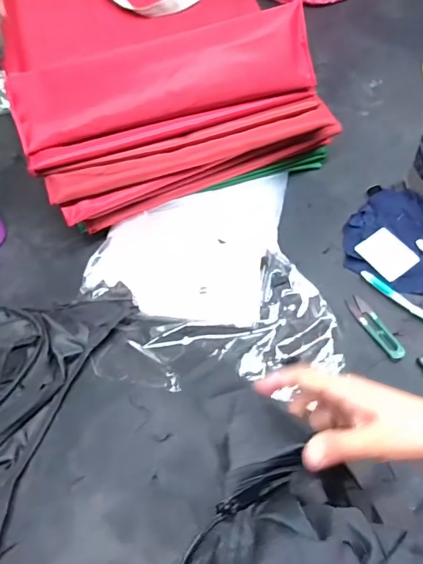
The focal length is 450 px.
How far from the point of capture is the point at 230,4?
2.531 ft

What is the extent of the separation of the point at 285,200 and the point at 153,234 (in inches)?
7.86

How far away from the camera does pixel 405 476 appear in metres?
0.44

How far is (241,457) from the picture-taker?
29.2cm

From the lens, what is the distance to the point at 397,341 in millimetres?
523

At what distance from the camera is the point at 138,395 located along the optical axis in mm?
530

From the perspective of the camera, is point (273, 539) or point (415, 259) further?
point (415, 259)

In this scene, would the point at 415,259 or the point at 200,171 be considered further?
the point at 200,171

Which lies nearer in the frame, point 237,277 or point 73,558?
point 73,558

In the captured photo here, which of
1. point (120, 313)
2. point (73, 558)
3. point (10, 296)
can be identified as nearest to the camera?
point (73, 558)

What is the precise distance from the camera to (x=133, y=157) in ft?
1.95

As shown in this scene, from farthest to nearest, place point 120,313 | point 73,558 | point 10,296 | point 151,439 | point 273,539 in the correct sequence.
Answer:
point 10,296
point 120,313
point 151,439
point 73,558
point 273,539

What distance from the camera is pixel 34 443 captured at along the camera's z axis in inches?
20.14

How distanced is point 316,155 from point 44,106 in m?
0.38

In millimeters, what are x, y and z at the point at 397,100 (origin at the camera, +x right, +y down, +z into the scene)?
(337, -325, 783)

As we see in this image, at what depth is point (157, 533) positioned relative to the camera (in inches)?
17.77

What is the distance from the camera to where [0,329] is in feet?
1.89

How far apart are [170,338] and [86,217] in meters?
0.19

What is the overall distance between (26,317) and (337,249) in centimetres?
40.8

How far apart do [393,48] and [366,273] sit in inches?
22.08

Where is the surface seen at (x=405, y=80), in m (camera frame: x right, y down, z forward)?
(0.357, -0.368, 0.795)

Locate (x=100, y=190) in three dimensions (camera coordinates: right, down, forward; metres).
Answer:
(-0.132, -0.113, 0.589)

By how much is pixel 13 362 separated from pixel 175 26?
23.11 inches
